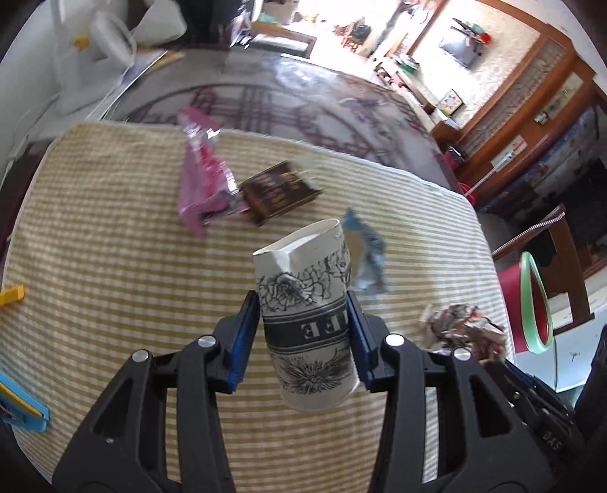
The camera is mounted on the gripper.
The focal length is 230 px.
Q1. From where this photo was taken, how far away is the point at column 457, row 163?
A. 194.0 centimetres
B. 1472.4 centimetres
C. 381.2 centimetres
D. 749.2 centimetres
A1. A

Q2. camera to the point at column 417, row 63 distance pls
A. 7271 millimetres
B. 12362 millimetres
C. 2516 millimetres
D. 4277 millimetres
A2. C

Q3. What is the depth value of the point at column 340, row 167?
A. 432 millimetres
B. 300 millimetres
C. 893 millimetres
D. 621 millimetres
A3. B

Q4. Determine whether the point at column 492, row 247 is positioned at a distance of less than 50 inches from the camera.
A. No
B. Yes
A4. A

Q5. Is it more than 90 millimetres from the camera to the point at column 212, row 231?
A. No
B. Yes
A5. B

